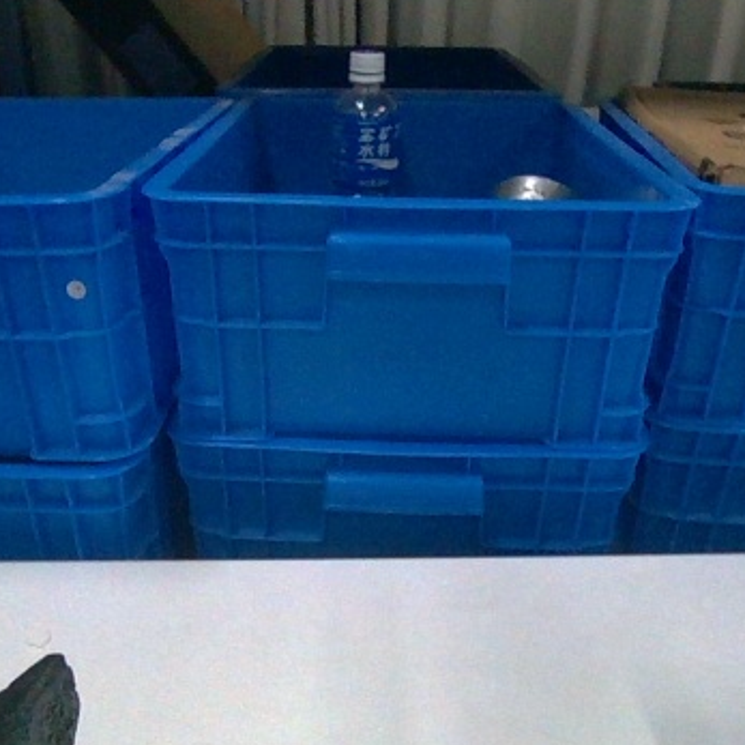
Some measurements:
> is the blue box seen at (445, 314) on the gripper's right side
(Y/N)
Y
> What is the depth gap between the gripper fingertips and the blue box seen at (445, 314), along the approach direction only in cm?
around 42 cm
